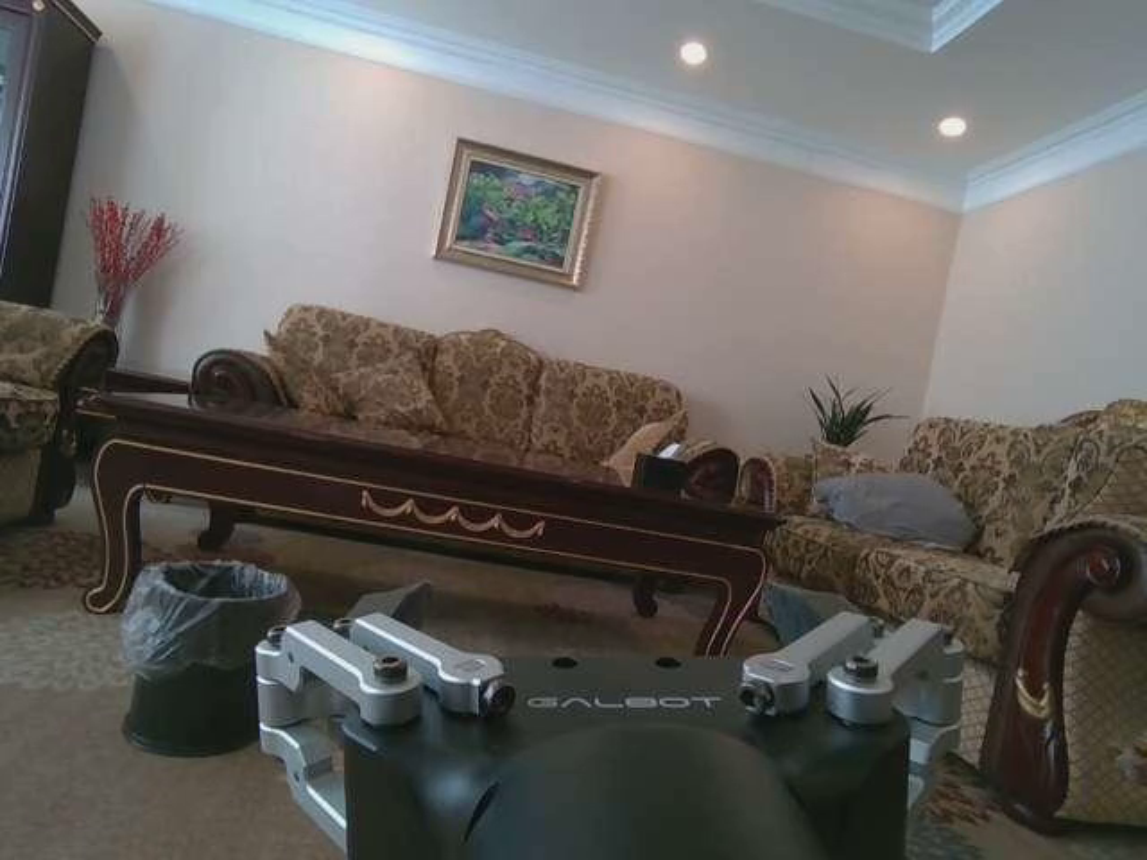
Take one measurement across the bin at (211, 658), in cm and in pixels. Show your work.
Actual size ≈ 34.0 cm
Edge pixels: (211, 561), (211, 755)
Size in pixels = 755 − 561 = 194 px
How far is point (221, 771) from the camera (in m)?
1.102
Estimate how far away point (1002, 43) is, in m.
2.895
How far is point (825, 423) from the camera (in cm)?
387.4
